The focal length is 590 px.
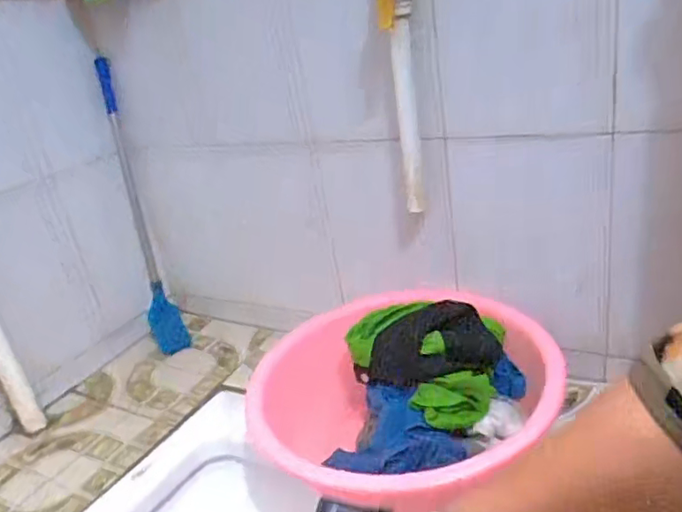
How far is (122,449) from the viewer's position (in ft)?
2.852

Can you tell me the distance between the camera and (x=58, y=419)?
94.0 centimetres

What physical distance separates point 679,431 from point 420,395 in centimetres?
42.0

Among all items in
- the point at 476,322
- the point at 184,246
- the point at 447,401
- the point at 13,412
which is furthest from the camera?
the point at 184,246

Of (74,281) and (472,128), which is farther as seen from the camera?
(74,281)

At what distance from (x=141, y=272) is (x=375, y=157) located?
53.8 centimetres

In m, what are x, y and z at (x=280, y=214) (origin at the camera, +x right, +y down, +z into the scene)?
(-0.104, -0.070, 1.007)

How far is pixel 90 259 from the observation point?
3.621 feet

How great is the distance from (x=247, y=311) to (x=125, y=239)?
0.264 metres

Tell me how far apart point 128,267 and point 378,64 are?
0.664m

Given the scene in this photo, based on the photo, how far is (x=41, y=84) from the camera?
3.155ft

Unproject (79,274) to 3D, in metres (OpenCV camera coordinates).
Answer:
(-0.492, 0.036, 1.109)

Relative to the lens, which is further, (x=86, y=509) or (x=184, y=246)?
(x=184, y=246)

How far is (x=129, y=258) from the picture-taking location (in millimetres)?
1115

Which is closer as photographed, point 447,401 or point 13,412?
point 447,401

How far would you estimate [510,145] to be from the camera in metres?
0.777

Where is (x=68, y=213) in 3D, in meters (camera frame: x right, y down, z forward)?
(-0.492, -0.077, 1.062)

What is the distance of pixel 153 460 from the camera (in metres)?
0.812

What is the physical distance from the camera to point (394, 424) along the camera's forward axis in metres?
0.695

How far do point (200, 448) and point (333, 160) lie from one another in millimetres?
462

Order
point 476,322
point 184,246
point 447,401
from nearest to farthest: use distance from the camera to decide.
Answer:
1. point 447,401
2. point 476,322
3. point 184,246

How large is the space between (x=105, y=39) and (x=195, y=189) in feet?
0.946

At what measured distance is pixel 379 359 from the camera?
2.469ft
